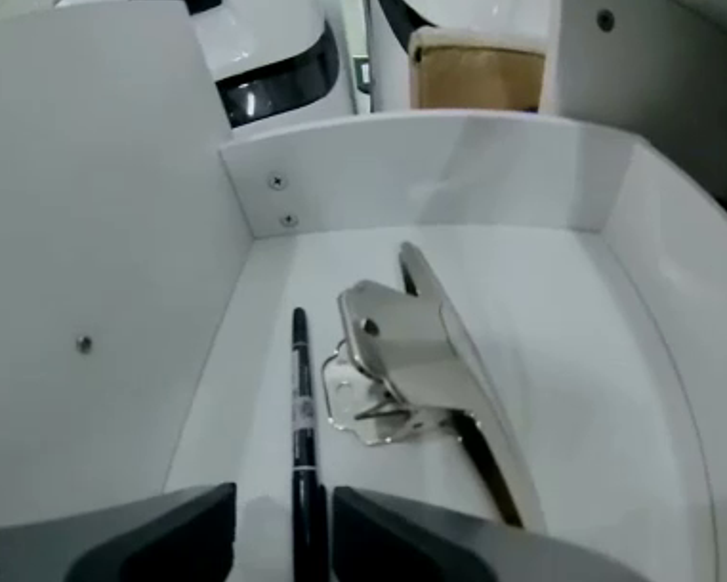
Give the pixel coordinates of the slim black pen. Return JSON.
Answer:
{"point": [306, 447]}
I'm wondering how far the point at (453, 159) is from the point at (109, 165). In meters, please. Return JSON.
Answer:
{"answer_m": 0.187}
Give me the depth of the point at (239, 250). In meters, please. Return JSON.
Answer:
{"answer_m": 0.200}
